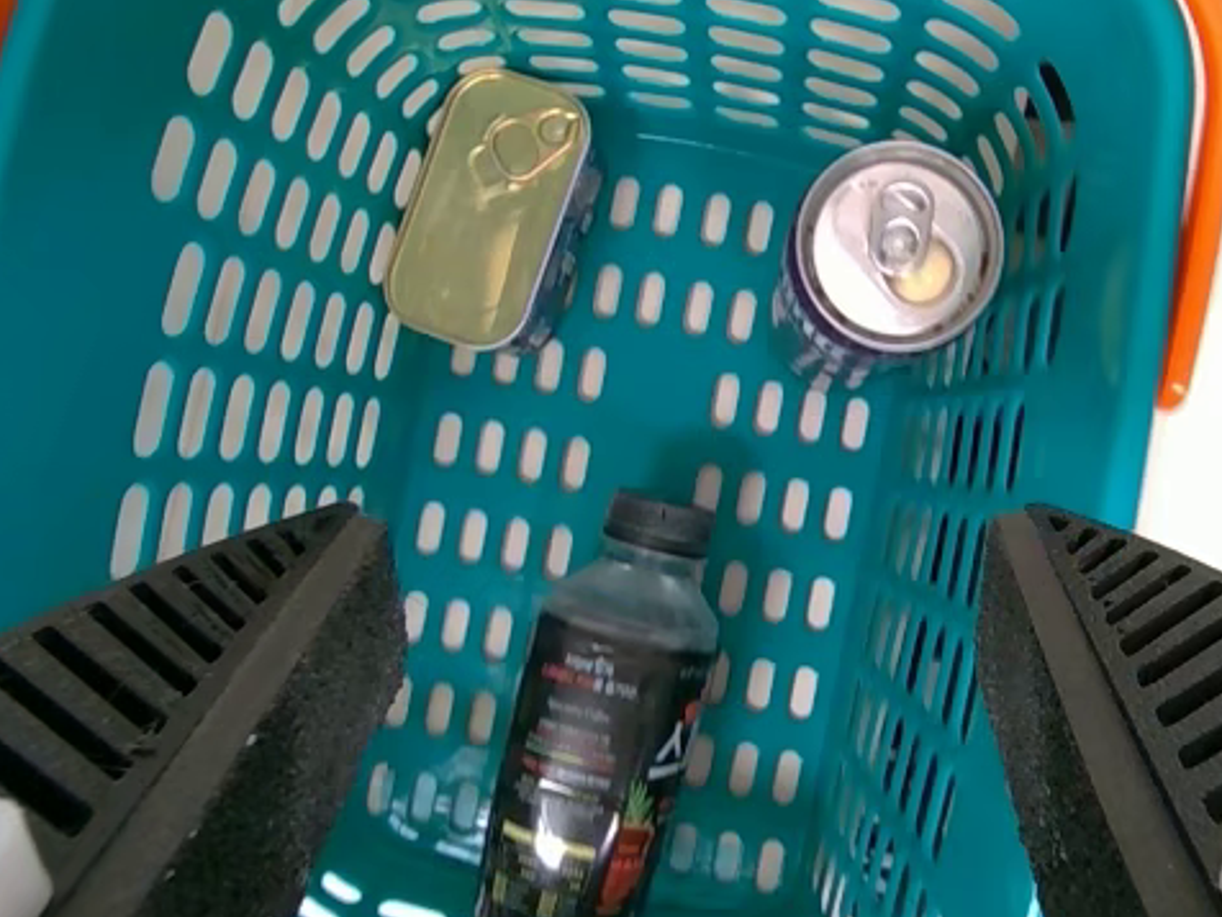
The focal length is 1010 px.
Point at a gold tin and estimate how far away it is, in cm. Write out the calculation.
Pixel: (504, 199)
Endpoints: (456, 342), (542, 83)
Apparent size = sqrt((542 - 456)^2 + (342 - 83)^2) = 273 px
Real size ≈ 10.0 cm
Depth = focal length * real size / apparent size = 1010 * 10.0 / 273 = 37.0 cm
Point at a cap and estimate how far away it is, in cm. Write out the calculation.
Pixel: (650, 522)
Endpoints: (608, 511), (710, 538)
Apparent size = sqrt((710 - 608)^2 + (538 - 511)^2) = 106 px
Real size ≈ 3.8 cm
Depth = focal length * real size / apparent size = 1010 * 3.8 / 106 = 36.2 cm
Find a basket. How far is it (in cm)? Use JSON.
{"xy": [178, 366], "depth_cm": 27.7}
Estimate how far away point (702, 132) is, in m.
0.403
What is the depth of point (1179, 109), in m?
0.214
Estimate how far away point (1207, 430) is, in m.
0.274
